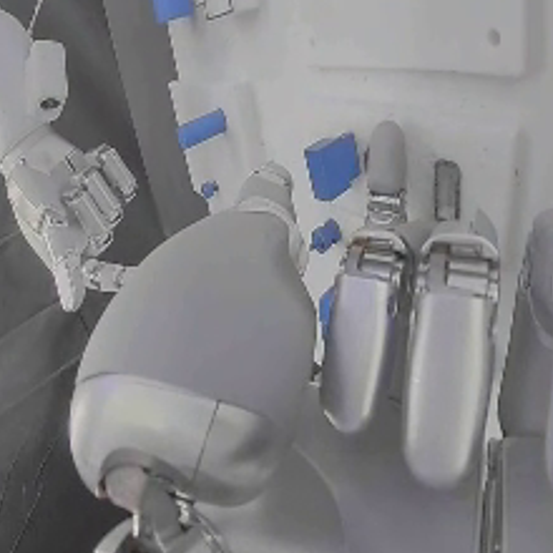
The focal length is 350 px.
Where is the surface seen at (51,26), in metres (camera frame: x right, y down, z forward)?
(-0.724, -0.581, 0.810)

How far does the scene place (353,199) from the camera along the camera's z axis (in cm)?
17.2

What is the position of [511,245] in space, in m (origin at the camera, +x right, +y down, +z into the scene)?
(0.091, -0.006, 0.113)

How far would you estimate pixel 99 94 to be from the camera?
98.1 centimetres

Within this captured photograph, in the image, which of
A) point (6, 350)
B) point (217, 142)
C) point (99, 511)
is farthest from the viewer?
point (6, 350)

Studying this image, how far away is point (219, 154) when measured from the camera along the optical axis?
0.272 metres

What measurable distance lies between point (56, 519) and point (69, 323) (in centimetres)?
56.8

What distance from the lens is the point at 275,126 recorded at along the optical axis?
21.3 cm

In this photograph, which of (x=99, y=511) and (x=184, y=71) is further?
(x=99, y=511)

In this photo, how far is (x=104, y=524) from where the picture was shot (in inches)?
28.58

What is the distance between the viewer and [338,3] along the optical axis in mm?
121

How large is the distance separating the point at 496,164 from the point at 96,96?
1.197 metres

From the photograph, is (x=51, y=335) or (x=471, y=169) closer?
(x=471, y=169)

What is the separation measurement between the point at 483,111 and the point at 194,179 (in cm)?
29.9

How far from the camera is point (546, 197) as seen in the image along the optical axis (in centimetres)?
9.5

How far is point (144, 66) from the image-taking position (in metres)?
0.414

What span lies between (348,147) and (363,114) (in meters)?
0.014

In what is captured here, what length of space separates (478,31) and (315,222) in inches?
5.90

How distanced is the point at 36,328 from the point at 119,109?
68.7 cm

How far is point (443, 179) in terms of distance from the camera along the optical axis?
4.73 inches

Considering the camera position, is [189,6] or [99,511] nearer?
[189,6]

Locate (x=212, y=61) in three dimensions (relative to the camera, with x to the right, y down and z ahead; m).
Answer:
(-0.053, -0.135, 0.243)

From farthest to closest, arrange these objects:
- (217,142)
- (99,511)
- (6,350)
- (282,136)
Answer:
(6,350) → (99,511) → (217,142) → (282,136)
